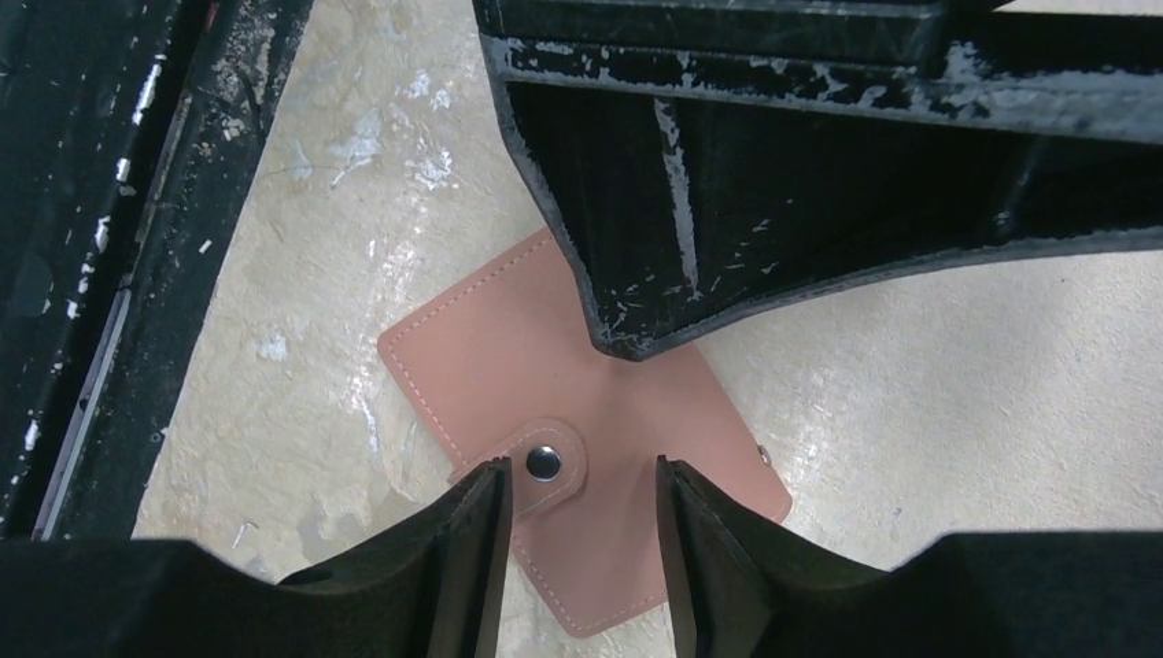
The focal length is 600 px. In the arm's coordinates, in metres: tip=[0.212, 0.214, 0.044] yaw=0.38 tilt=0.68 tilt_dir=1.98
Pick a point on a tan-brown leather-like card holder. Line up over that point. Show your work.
Tan-brown leather-like card holder: pixel (514, 390)
Spot straight below the gripper: (584, 464)
Error right in the image ≈ -0.020 m
Error up in the image ≈ 0.020 m
Image right, in the arm's axes = (cos(yaw), sin(yaw)) = (cos(0.38), sin(0.38)) = (0.929, 0.371)
Image up, in the arm's axes = (-sin(yaw), cos(yaw)) = (-0.371, 0.929)
Move = error right × image right + error up × image up = -0.020 × (0.929, 0.371) + 0.020 × (-0.371, 0.929) = (-0.026, 0.011) m
Target = tip + move = (0.212, 0.214) + (-0.026, 0.011) = (0.186, 0.225) m
Length of the move = √((-0.026)² + 0.011²) = 0.028 m
Lined up already (within 0.02 m)? 0.028 ≥ 0.02, so no
